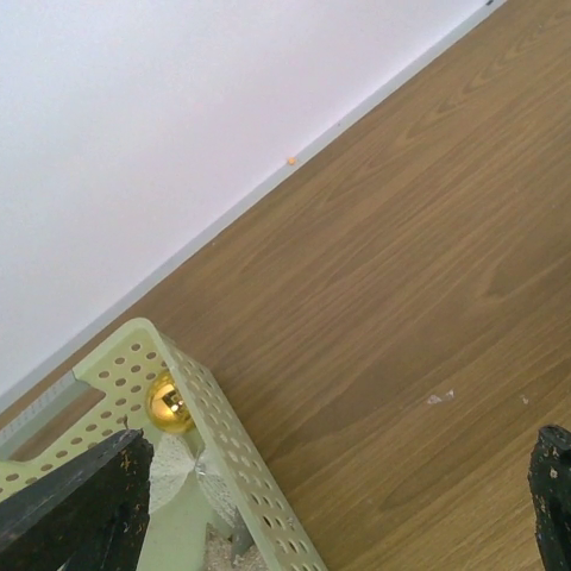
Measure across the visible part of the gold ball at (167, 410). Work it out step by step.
Actual span ≈ 4.1 cm
Opposite edges: (153, 382), (178, 433)
Span in the image = √((178 - 153)² + (433 - 382)²) = 57 px
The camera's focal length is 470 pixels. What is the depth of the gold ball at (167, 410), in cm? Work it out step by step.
Distance from the camera = focal length × actual span / span in the image = 470 × 4.1 / 57 = 33.8 cm
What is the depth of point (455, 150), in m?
0.396
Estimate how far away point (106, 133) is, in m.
0.376
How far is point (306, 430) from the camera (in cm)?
32.8
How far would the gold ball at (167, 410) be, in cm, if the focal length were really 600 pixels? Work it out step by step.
Distance from the camera = focal length × actual span / span in the image = 600 × 4.1 / 57 = 43.2 cm
